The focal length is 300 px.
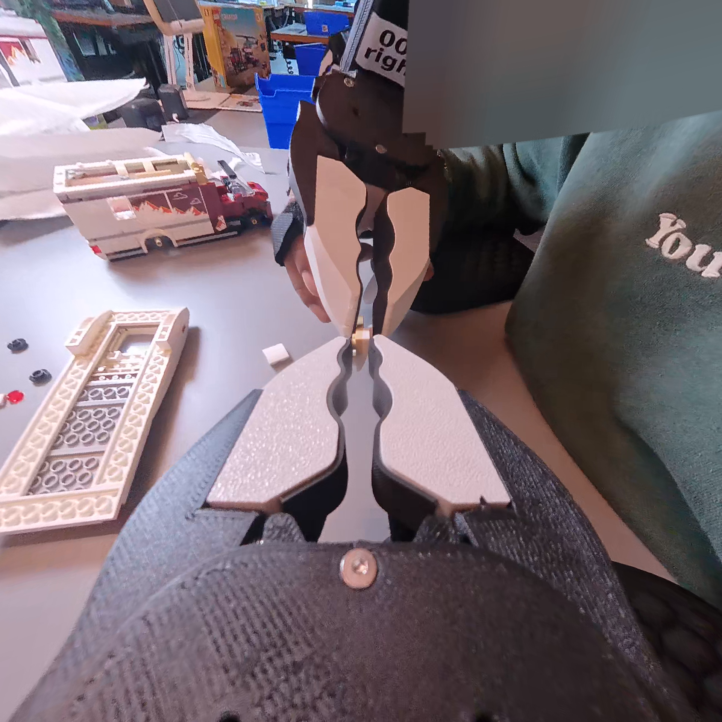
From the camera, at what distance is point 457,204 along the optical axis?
306 millimetres

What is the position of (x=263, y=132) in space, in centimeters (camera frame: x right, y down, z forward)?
(-23.5, -55.0, 72.9)

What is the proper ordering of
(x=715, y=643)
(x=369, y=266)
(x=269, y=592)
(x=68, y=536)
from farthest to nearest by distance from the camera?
(x=369, y=266), (x=68, y=536), (x=715, y=643), (x=269, y=592)

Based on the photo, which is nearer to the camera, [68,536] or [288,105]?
[68,536]

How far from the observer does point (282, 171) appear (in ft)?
1.62

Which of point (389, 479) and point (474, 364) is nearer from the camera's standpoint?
point (389, 479)

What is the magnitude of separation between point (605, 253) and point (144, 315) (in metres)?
0.33

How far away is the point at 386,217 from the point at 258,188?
268 millimetres

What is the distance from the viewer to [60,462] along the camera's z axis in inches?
6.65

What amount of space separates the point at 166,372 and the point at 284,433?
0.568 ft

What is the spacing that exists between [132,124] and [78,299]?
60.6 centimetres

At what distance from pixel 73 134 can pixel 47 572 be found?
464mm

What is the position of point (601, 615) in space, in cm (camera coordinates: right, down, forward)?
(3.8, 4.0, 4.8)

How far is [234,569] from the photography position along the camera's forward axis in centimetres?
4.9

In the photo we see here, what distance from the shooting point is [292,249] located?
0.18 m

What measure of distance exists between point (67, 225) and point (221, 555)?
1.529 feet

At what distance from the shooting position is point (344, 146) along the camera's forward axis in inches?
6.33

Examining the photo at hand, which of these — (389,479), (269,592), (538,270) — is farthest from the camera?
(538,270)

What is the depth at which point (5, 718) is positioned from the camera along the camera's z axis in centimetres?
11.6

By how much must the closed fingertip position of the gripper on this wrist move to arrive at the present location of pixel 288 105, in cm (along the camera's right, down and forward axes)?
(-13.8, -48.4, 44.0)

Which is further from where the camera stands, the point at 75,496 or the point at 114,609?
the point at 75,496

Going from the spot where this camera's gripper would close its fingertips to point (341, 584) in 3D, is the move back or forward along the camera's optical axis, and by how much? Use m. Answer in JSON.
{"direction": "back", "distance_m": 0.096}

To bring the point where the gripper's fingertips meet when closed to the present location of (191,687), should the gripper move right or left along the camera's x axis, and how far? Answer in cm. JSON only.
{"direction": "left", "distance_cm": 2.1}

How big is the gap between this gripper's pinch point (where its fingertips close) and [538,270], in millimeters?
169

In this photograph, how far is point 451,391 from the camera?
0.10 metres

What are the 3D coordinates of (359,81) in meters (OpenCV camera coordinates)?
(-0.001, -0.155, 0.168)

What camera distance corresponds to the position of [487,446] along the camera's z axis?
3.01 inches
